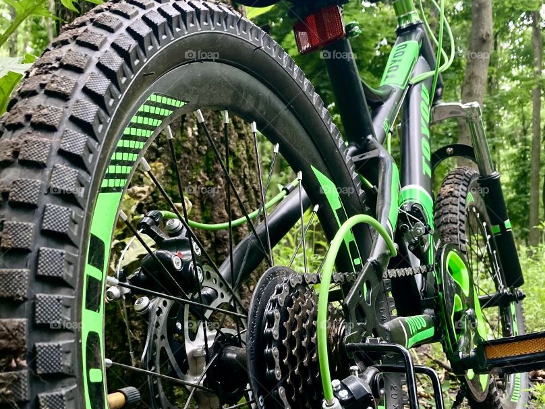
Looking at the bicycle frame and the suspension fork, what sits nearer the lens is the bicycle frame.
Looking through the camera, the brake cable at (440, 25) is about 1.22m away.
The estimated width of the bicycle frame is 0.17m.
